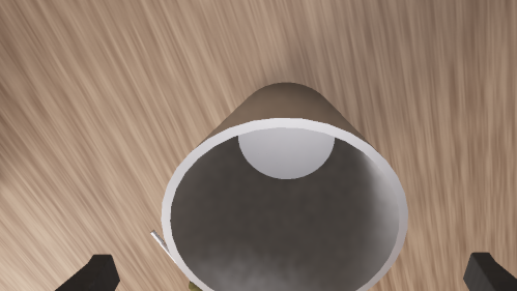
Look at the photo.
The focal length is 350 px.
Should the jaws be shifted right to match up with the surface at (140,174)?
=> No
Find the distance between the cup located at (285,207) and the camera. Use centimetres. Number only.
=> 19.0
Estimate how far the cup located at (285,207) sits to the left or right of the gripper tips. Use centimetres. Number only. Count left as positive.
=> 0.3
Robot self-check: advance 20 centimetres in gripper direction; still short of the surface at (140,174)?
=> No
